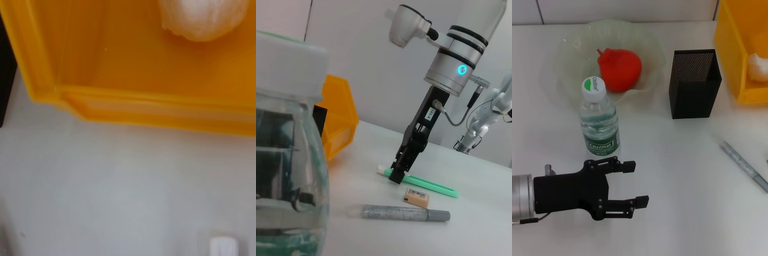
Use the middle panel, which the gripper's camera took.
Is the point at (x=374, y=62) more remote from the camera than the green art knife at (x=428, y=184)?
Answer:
yes
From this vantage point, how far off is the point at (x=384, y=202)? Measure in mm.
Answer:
411 mm
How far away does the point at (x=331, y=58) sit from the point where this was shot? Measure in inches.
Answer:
32.1 in
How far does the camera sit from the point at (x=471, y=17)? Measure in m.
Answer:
0.423 m
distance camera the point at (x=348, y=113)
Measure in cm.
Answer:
51.9 cm
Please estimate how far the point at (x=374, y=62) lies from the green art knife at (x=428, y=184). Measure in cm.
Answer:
40.5 cm
